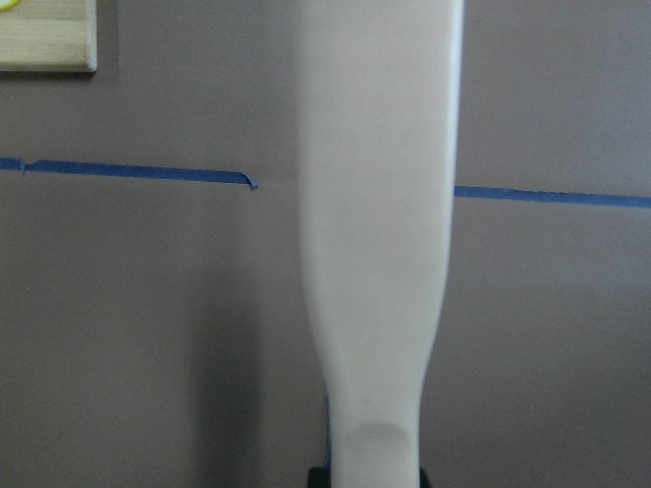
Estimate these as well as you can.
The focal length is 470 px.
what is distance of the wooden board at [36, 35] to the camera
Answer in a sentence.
It's 374 millimetres away.

